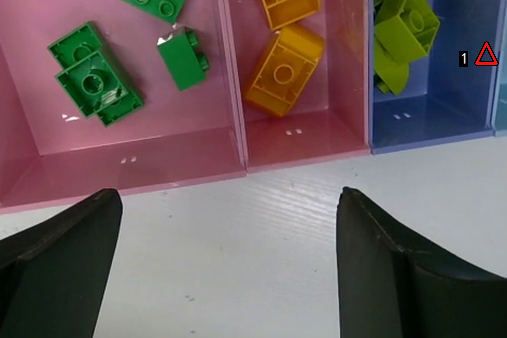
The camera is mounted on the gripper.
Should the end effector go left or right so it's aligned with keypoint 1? right
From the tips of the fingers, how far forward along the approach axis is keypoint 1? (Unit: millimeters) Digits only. 115
